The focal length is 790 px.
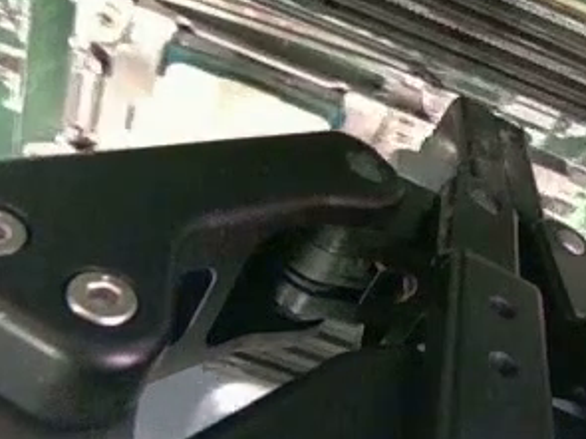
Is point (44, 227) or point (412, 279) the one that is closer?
point (44, 227)

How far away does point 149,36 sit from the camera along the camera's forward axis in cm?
17.8

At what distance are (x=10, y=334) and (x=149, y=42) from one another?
0.393 ft

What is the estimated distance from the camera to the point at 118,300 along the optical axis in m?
0.076

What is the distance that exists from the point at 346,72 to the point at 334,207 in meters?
0.081

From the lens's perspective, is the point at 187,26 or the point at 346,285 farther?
the point at 187,26

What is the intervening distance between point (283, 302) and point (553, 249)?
0.135 ft

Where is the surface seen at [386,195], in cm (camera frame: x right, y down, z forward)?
(1.3, -0.3, 10.8)

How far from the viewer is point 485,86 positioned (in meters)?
0.174

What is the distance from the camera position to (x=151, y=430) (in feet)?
0.808

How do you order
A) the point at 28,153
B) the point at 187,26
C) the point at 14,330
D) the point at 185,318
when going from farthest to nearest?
the point at 28,153 > the point at 187,26 > the point at 185,318 > the point at 14,330

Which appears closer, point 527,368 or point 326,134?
point 527,368

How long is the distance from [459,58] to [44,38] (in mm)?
98

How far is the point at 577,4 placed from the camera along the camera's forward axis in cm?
12.3

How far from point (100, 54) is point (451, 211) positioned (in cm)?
10.8

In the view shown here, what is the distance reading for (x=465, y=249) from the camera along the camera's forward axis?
97mm

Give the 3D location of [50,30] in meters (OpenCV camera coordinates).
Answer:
(-0.056, -0.044, 0.193)

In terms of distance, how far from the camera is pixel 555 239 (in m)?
0.118

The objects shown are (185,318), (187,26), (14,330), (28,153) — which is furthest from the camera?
(28,153)

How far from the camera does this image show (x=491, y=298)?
9.0 cm

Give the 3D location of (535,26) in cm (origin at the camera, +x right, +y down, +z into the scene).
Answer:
(5.1, -4.0, 15.8)

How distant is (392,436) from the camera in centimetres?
7.7

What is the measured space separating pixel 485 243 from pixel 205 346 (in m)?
0.040
